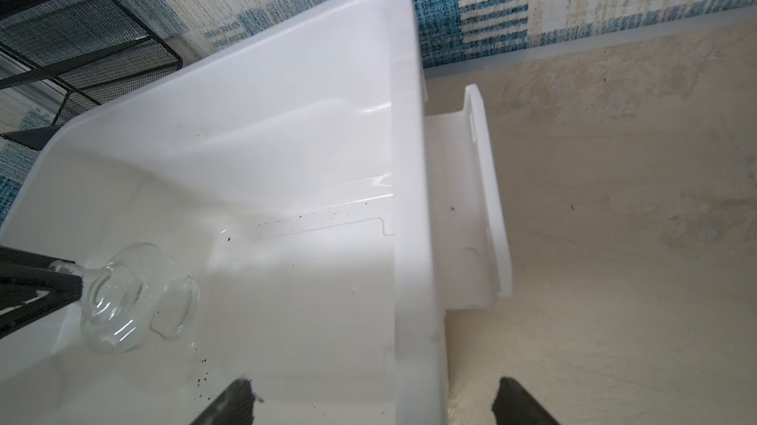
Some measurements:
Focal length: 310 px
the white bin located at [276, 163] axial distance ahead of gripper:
8 inches
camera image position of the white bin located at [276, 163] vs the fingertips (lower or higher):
higher
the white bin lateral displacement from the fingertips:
left 3 inches
